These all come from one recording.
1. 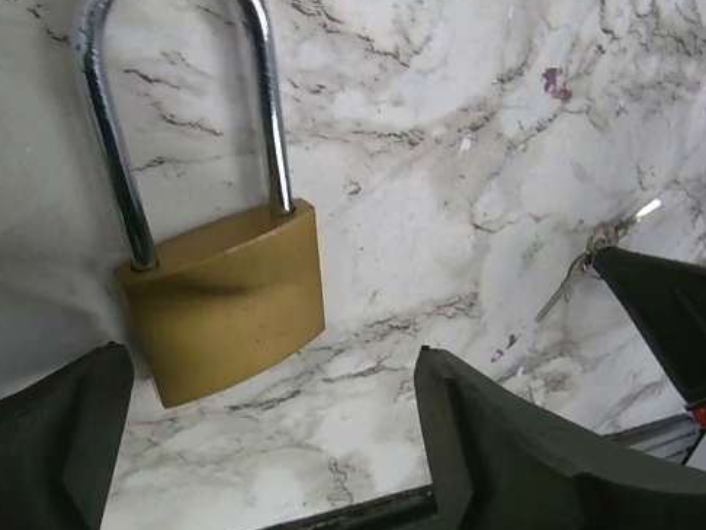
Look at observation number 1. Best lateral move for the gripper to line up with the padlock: left.
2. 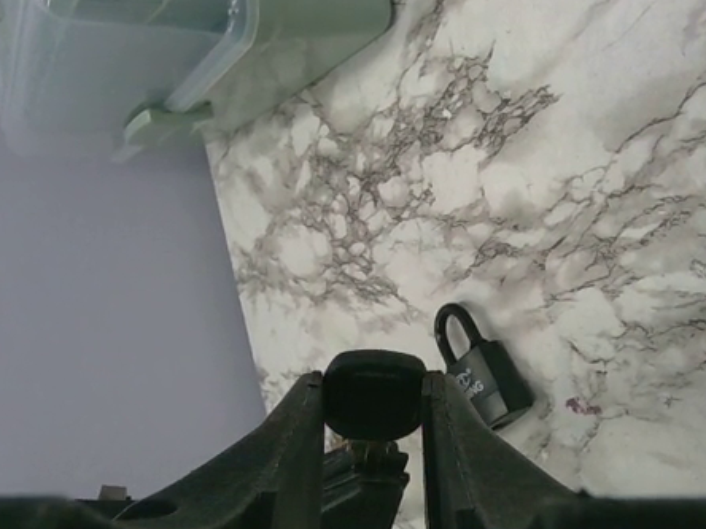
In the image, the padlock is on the right.
